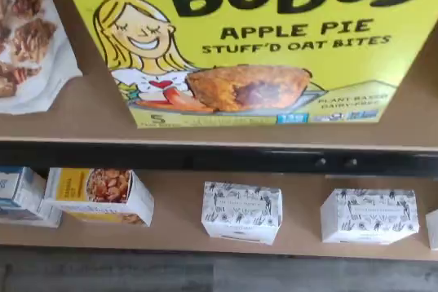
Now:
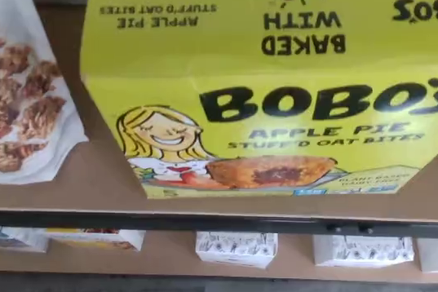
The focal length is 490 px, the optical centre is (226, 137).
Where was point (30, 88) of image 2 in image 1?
[20, 6]
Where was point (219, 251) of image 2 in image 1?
[225, 222]
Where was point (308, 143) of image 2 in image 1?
[279, 48]
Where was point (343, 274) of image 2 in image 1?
[351, 251]
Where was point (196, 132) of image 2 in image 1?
[170, 31]
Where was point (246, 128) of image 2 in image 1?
[216, 25]
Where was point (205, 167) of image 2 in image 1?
[185, 81]
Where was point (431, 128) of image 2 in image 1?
[396, 27]
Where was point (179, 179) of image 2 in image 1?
[163, 98]
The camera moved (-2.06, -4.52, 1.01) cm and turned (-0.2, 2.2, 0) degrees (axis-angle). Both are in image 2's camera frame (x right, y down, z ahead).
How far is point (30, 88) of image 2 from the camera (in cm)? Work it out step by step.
In image 1: (20, 6)
Lens distortion: small
Corrected for the turn = (20, 6) rotated by (0.2, -2.2, 0) degrees = (-3, 2)
Parallax in y = 2 − 88 = -86 px
Pixels from centre = 2 − 137 = -135 px
Depth = (focal length × move down − pixels from centre × move ahead) ÷ parallax = (490 × (-4.52) − (-135) × 1.01) ÷ (-86) = (-2214.8 − (-136.35)) ÷ (-86) = -2078.45 ÷ (-86) = 24.2 cm
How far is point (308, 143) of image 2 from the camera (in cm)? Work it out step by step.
In image 1: (279, 48)
Lens distortion: small
Corrected for the turn = (279, 48) rotated by (0.2, -2.2, 0) degrees = (260, 47)
Parallax in y = 47 − 143 = -96 px
Pixels from centre = 47 − 137 = -90 px
Depth = (focal length × move down − pixels from centre × move ahead) ÷ parallax = (490 × (-4.52) − (-90) × 1.01) ÷ (-96) = (-2214.8 − (-90.9)) ÷ (-96) = -2123.9 ÷ (-96) = 22.1 cm
